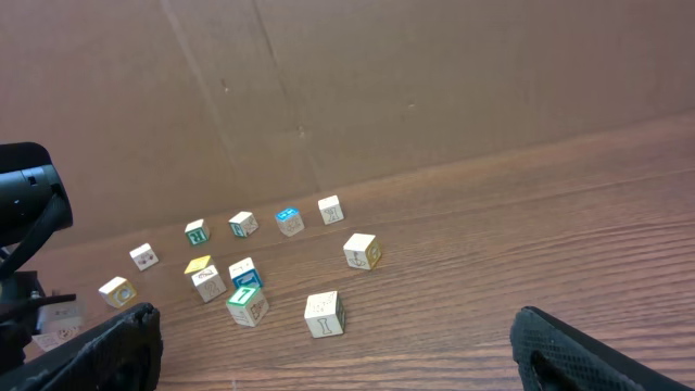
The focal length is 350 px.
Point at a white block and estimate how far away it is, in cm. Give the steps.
Pixel: (324, 313)
Endpoints: (321, 293), (328, 336)
Apparent size = √((328 − 321)² + (336 − 293)²) = 44 px
Actual size ≈ 4.0 cm
Depth = focal length × actual size / apparent size = 350 × 4.0 / 44 = 31.8 cm
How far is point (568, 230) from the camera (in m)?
0.374
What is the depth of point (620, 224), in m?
0.359
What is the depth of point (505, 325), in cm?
29.5
